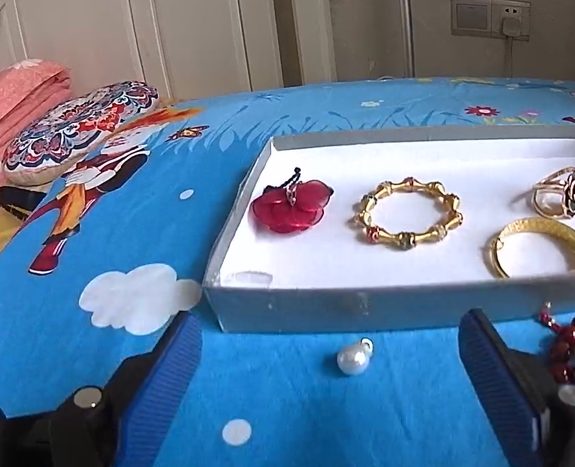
Input: Looking at this photo, what's the depth of the loose pearl? Round it. Write numbers in words.
Output: sixteen centimetres
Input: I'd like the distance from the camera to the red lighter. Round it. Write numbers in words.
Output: not in frame
